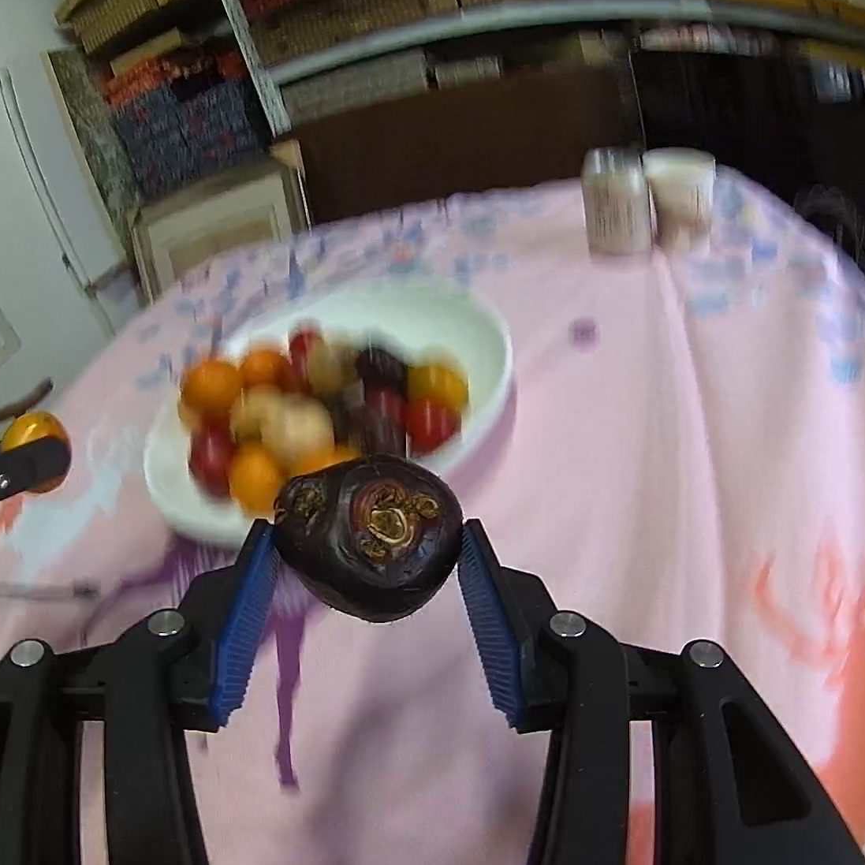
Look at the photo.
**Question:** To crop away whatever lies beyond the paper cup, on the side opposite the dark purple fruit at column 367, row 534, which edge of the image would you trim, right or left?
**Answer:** Right.

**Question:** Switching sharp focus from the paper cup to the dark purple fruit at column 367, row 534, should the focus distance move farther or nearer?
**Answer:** Nearer.

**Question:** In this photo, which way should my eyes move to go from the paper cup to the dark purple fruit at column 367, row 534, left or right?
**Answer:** Left.

